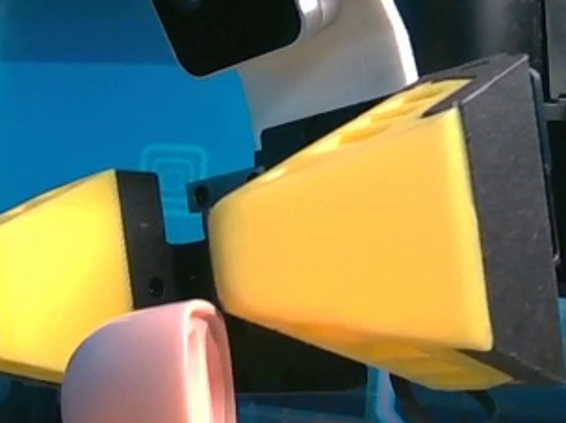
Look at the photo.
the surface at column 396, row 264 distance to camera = 10 cm.
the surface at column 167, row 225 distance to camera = 78 cm.
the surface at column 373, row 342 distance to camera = 10 cm.
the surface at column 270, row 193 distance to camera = 10 cm.
